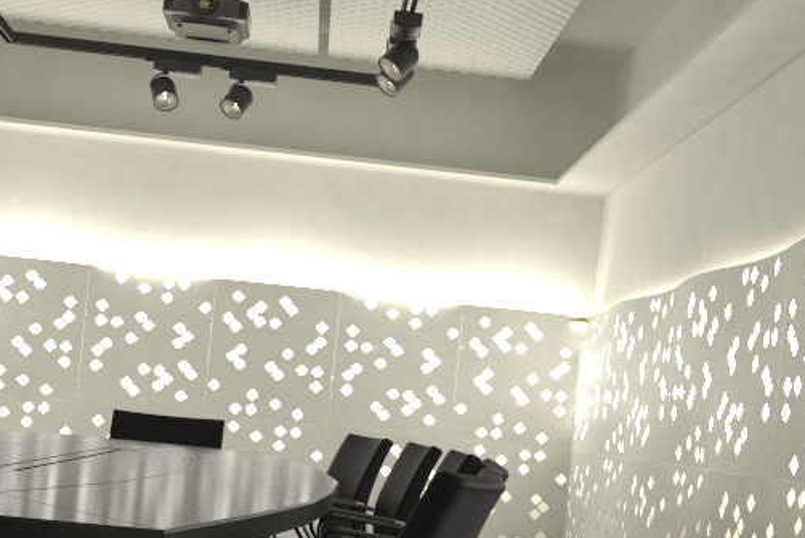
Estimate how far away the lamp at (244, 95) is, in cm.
532.2
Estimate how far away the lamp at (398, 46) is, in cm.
445.0
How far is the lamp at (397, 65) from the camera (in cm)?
467.2
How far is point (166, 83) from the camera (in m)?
5.225
